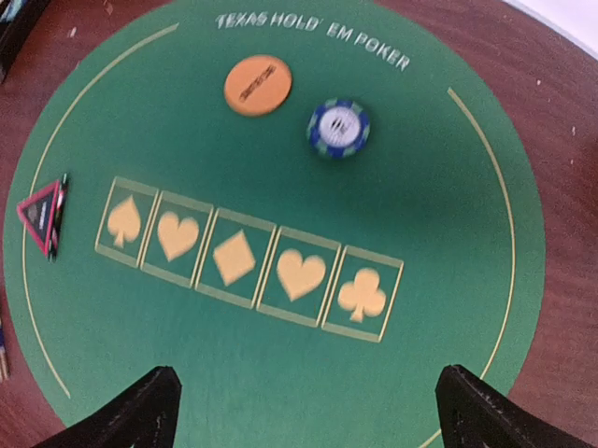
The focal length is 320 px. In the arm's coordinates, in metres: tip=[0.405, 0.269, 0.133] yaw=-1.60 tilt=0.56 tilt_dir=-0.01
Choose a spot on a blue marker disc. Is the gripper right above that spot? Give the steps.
Blue marker disc: at (339, 123)
Spot straight below the gripper: (310, 328)
Error right in the image ≈ 0.022 m
Error up in the image ≈ 0.136 m
Image right, in the arm's axes = (cos(yaw), sin(yaw)) = (cos(-1.60), sin(-1.60)) = (-0.029, -1.000)
Image up, in the arm's axes = (-sin(yaw), cos(yaw)) = (1.000, -0.029)
Move = error right × image right + error up × image up = 0.022 × (-0.029, -1.000) + 0.136 × (1.000, -0.029) = (0.135, -0.026) m
Target = tip + move = (0.405, 0.269) + (0.135, -0.026) = (0.540, 0.243) m
Distance to move = √(0.135² + (-0.026)²) = 0.137 m
Lined up (within 0.02 m)? 0.137 ≥ 0.02, so no
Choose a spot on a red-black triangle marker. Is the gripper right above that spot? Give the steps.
Red-black triangle marker: at (40, 212)
Spot straight below the gripper: (310, 328)
Error right in the image ≈ -0.223 m
Error up in the image ≈ 0.082 m
Image right, in the arm's axes = (cos(yaw), sin(yaw)) = (cos(-1.60), sin(-1.60)) = (-0.029, -1.000)
Image up, in the arm's axes = (-sin(yaw), cos(yaw)) = (1.000, -0.029)
Move = error right × image right + error up × image up = -0.223 × (-0.029, -1.000) + 0.082 × (1.000, -0.029) = (0.088, 0.221) m
Target = tip + move = (0.405, 0.269) + (0.088, 0.221) = (0.493, 0.490) m
Distance to move = √(0.088² + 0.221²) = 0.238 m
Lined up (within 0.02 m)? 0.238 ≥ 0.02, so no
